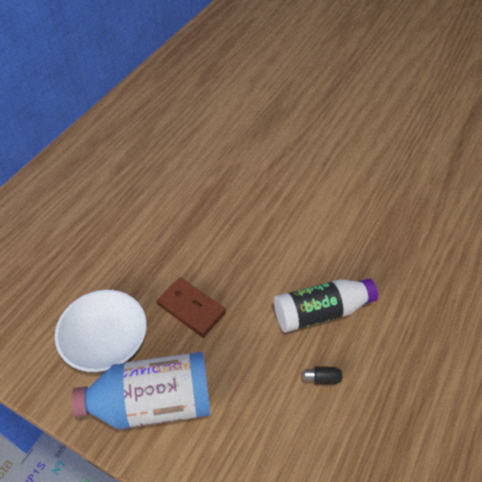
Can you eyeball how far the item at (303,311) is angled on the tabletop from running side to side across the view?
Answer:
17 degrees
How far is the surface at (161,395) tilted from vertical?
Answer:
59 degrees
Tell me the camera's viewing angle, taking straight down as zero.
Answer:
36 degrees
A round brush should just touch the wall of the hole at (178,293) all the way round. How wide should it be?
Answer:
1 centimeter
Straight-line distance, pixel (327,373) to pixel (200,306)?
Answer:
18 centimeters
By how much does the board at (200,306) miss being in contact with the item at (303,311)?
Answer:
6 centimeters
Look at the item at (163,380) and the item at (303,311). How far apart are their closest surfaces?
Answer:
10 centimeters
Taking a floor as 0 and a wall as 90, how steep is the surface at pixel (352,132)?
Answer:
0 degrees
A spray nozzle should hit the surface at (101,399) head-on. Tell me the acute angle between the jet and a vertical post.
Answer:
43 degrees
